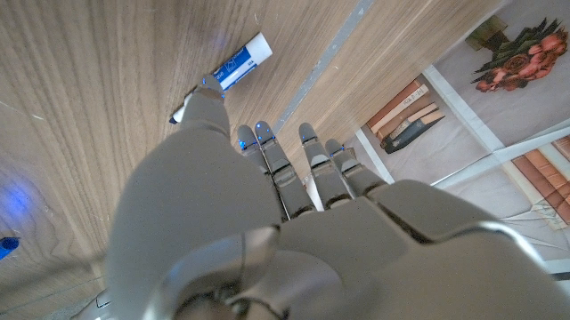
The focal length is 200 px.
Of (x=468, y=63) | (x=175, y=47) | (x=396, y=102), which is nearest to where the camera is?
(x=175, y=47)

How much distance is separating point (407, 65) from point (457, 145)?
0.16 meters

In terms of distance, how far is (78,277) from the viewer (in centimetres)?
45.7

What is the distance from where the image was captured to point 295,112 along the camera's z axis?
0.979ft

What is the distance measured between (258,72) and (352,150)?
0.37 meters

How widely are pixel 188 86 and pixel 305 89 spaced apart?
0.474 feet

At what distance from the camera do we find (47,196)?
0.22m

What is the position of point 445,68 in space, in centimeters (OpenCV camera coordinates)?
(29.7, -15.9, 35.7)

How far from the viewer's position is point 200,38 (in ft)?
0.51

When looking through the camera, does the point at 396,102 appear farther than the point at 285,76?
Yes

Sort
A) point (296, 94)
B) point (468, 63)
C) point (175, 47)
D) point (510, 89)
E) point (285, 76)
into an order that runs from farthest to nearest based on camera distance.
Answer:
point (468, 63), point (510, 89), point (296, 94), point (285, 76), point (175, 47)

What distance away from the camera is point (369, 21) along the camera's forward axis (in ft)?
0.71

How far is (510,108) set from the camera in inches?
11.91

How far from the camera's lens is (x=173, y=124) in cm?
21.3

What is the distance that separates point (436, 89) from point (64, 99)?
1.667 ft

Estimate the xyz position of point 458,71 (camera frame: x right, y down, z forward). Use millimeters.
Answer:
(308, -149, 344)

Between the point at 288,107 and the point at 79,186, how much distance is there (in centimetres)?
26.4

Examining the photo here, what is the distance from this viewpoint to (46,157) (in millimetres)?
180

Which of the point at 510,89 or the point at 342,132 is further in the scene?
the point at 342,132

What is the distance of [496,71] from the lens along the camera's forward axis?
0.31 meters

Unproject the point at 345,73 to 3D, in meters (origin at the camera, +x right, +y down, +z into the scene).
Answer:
(0.089, -0.116, 0.273)

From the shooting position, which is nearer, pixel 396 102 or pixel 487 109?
pixel 487 109

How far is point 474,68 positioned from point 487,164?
0.15 m
